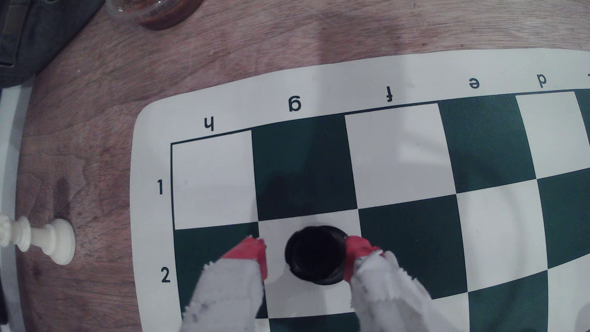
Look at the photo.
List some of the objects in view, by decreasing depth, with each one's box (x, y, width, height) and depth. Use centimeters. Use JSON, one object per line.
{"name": "white chess piece", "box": [0, 214, 76, 51], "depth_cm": 14.3}
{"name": "green white chess mat", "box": [130, 49, 460, 283], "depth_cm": 13.1}

